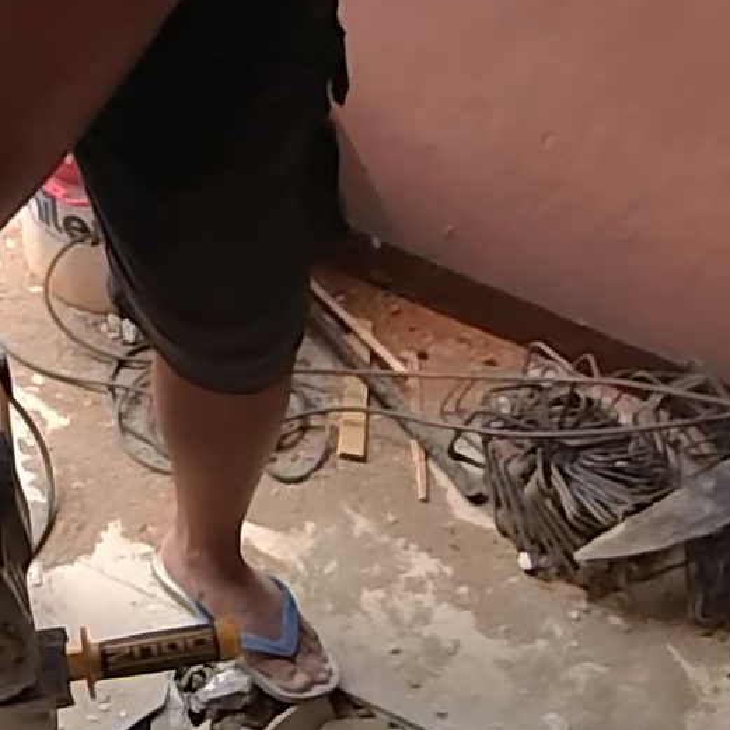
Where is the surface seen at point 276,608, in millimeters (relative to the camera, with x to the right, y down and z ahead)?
(-93, 261, 932)

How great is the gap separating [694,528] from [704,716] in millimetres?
216

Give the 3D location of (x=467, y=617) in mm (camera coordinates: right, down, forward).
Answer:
(120, 300, 1056)

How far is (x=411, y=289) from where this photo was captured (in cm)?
144.0

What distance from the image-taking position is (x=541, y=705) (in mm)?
999

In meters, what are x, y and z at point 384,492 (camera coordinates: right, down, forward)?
(0.022, 0.166, 1.153)

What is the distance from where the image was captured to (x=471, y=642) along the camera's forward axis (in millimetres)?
1039

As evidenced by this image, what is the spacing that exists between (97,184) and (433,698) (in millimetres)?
663

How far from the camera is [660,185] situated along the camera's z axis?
1.198 m

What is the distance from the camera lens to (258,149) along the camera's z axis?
21.34 inches

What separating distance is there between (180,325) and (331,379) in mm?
631

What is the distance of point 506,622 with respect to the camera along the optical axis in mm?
1066

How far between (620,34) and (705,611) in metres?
0.648

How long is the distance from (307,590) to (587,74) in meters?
0.653

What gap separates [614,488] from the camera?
1135 millimetres

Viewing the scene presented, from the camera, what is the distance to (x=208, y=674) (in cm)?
91.2

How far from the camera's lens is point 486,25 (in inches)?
44.78

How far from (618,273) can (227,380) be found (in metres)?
0.750
